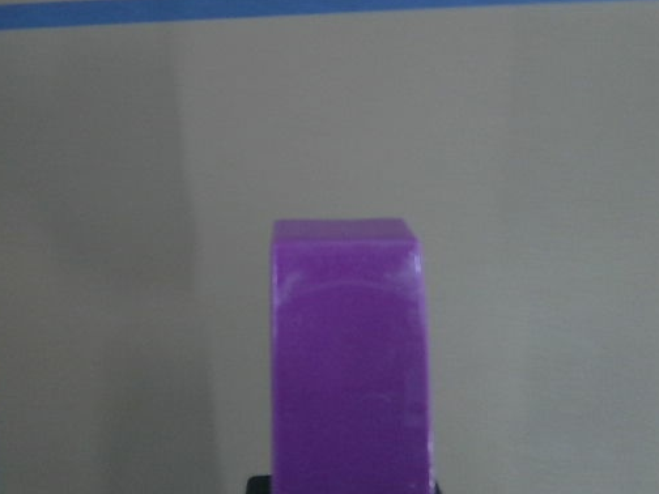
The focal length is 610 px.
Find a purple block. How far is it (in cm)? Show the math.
Pixel: (349, 318)
Opposite edges: (272, 356), (426, 356)
Apparent size = 426 - 272 = 154 px
Real size ≈ 3.1 cm
Distance from the camera = focal length × real size / apparent size = 610 × 3.1 / 154 = 12.3 cm
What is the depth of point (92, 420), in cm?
25.8
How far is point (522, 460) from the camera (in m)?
0.278
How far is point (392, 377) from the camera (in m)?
0.122
